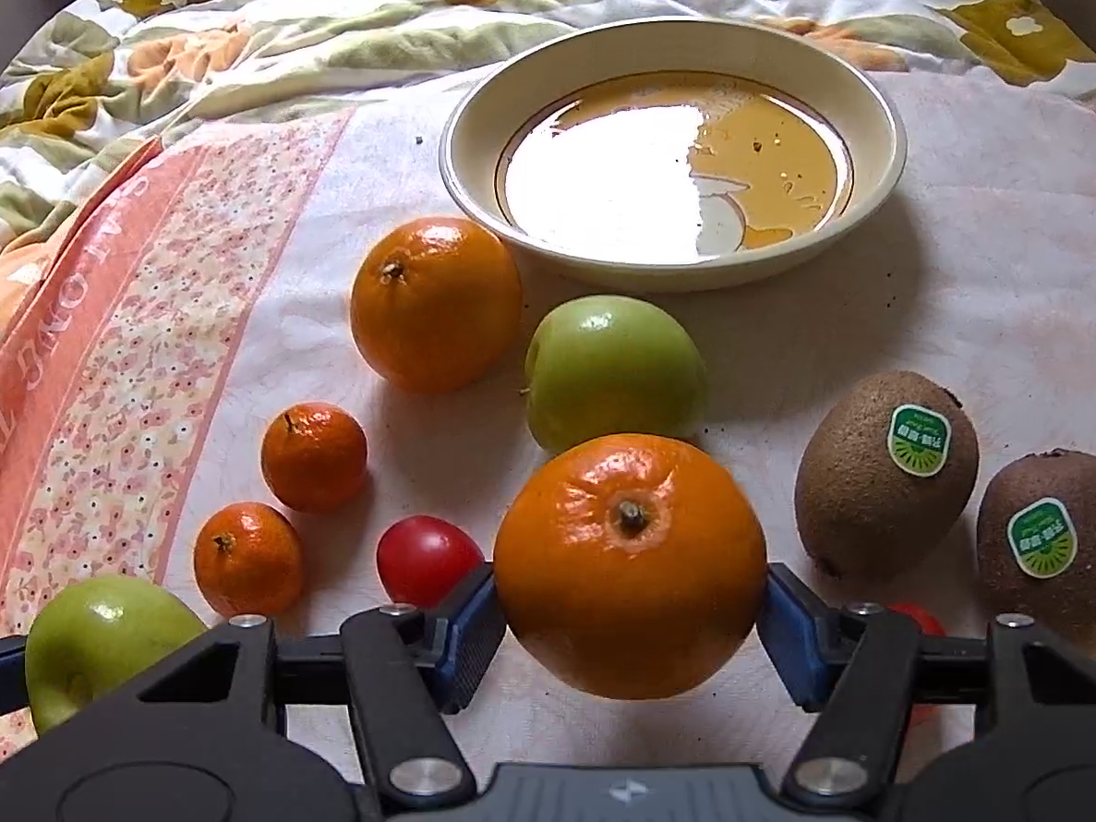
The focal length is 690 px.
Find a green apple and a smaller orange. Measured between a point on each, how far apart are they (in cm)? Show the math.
Green apple: at (608, 364), depth: about 18.8 cm
Smaller orange: at (316, 448), depth: about 20.2 cm
Gap across the image: about 9.6 cm
Depth gap = 20.2 - 18.8 = 1.4 cm
Total distance = sqrt(gap across the image^2 + depth gap^2) = sqrt(9.6^2 + 1.4^2) = 9.7 cm
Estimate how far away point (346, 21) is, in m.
0.816
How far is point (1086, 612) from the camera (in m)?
0.147
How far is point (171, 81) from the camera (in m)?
0.796
